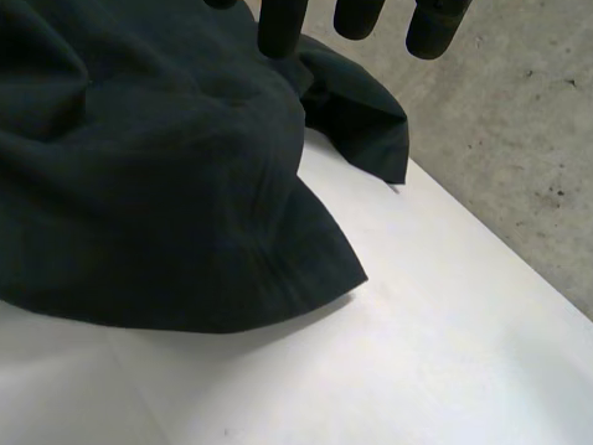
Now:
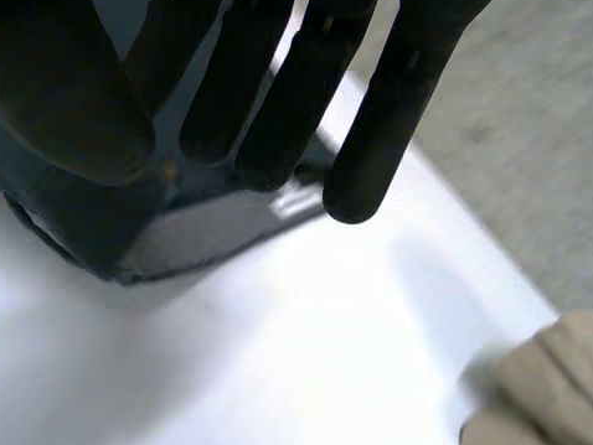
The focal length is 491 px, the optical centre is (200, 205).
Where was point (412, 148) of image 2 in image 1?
[474, 216]
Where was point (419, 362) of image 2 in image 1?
out of view
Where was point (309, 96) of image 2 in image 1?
moved
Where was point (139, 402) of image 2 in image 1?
out of view
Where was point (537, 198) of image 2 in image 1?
out of view
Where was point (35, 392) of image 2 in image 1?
out of view
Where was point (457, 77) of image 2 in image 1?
[519, 132]
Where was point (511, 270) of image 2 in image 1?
out of view
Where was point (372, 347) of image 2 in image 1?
out of view
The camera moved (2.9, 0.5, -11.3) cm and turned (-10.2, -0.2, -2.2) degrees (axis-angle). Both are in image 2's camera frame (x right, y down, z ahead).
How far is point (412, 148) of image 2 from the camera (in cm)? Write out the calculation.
In image 1: (474, 216)
Lens distortion: small
Without the rotation = (474, 216) rotated by (10.2, 0.2, 2.2) degrees = (480, 139)
Shift in x = 480 - 412 = 68 px
Pixels from centre = 480 - 200 = 280 px
Depth = (focal length * move right - pixels from centre * move ahead) / shift = (491 * 2.9 - 280 * (-11.3)) / 68 = (1423.9 - (-3164)) / 68 = 4587.9 / 68 = 67.5 cm
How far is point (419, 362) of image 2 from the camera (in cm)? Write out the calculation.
In image 1: out of view, so can't triangulate
Depth ≈ 38.1 cm
